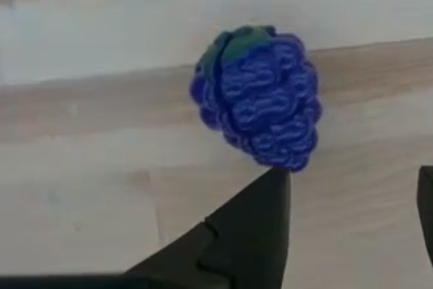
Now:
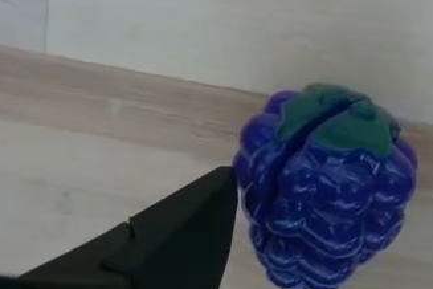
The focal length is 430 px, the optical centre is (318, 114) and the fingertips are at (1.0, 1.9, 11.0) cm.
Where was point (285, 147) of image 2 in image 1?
[214, 78]
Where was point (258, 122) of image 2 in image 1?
[196, 82]
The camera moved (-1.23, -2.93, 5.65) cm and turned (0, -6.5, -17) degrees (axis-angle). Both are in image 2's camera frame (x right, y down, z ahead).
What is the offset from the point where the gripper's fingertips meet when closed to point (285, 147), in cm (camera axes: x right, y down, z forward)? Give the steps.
In image 1: (214, 78)
Lens distortion: small
Corrected for the turn = (214, 78) rotated by (0, 6.5, 17) degrees = (278, 57)
Disparity in y = 57 - 147 = -90 px
Pixels from centre = 57 - 114 = -57 px
Depth = (focal length * move down - pixels from centre * move ahead) / disparity = (430 * (-2.93) - (-57) * 5.65) / (-90) = (-1259.9 - (-322.05)) / (-90) = -937.85 / (-90) = 10.4 cm
Right of the camera = (x - centre x) * depth / focal length = (285 - 318) * 10.4 / 430 = -0.8 cm
Down from the camera = (y - centre y) * depth / focal length = (147 - 114) * 10.4 / 430 = 0.8 cm
From the fingertips = (right, down, depth) - fingertips = (-0.8, 0.8, 10.4) - (1.0, 1.9, 11.0) = (-1.8, -1.1, -0.6) cm
Is that point where the fingertips would close? maybe
